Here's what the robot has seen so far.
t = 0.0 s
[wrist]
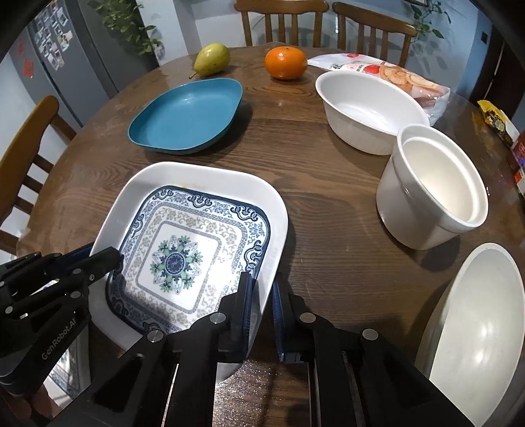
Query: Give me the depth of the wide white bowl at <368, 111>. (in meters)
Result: ~0.193 m
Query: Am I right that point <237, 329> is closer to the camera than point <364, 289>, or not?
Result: yes
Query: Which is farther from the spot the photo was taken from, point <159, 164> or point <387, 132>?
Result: point <159, 164>
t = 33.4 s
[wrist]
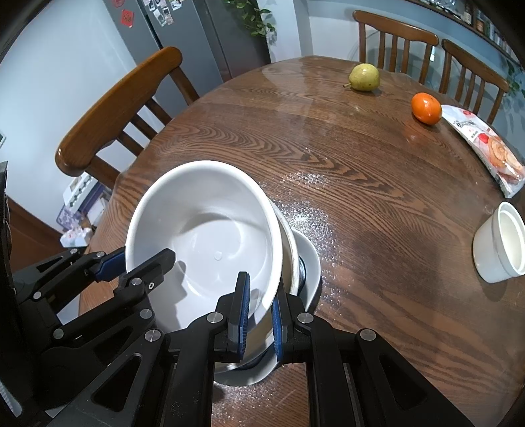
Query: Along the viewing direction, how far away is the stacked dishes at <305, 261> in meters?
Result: ~0.160 m
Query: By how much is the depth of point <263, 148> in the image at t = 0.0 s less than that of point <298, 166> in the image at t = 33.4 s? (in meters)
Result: 0.055 m
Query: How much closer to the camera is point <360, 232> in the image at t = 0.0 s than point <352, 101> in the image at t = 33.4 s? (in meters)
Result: 0.158 m
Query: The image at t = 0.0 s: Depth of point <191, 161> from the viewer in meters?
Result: ~0.185 m
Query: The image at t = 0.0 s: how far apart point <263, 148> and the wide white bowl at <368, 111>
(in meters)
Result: ~0.135 m
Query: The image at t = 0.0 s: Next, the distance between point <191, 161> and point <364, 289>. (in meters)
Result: ~0.181 m
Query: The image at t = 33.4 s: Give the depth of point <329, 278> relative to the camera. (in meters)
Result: ~0.172 m
